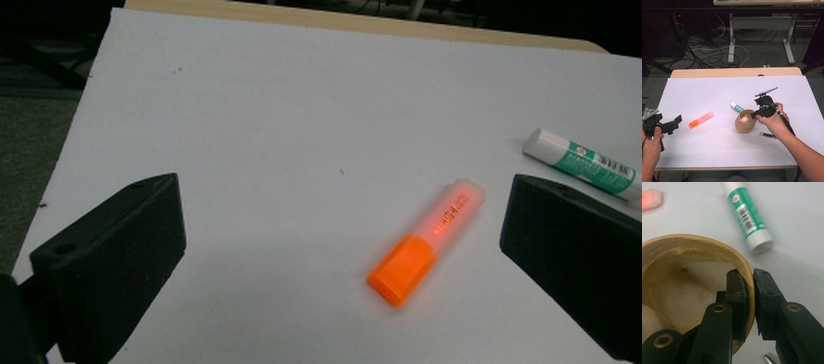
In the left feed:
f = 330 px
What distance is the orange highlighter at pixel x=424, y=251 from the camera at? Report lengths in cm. 19.9
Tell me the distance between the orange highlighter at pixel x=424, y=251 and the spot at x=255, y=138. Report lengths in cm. 14.4
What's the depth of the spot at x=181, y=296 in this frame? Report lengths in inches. 6.6
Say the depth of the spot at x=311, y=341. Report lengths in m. 0.166
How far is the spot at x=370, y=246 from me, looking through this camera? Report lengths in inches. 8.2
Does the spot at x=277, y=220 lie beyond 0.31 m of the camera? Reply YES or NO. NO
